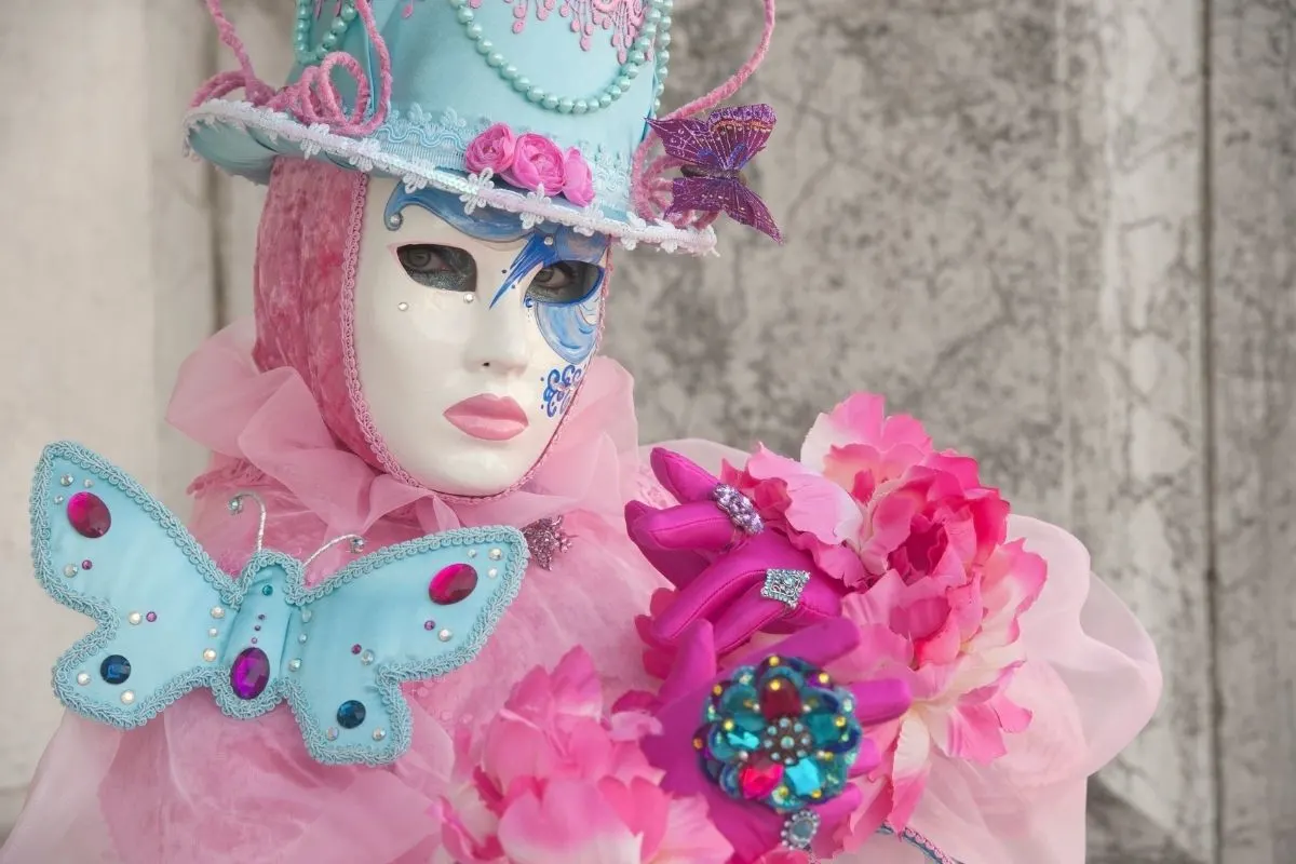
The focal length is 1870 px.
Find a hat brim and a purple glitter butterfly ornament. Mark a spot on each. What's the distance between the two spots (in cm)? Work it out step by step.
Hat brim: at (289, 137), depth ~ 113.9 cm
Purple glitter butterfly ornament: at (719, 163), depth ~ 118.9 cm
Gap across the image ~ 26.4 cm
Depth gap = 118.9 - 113.9 = 5.0 cm
Distance = sqrt(gap across the image**2 + depth gap**2) = sqrt(26.4**2 + 5.0**2) = 26.9 cm
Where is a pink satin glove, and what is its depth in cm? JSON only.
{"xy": [721, 563], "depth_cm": 110.3}
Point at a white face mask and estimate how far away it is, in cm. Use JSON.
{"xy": [471, 336], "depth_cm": 115.5}
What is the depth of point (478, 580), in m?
1.055
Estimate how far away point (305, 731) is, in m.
1.043
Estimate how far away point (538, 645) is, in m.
1.149
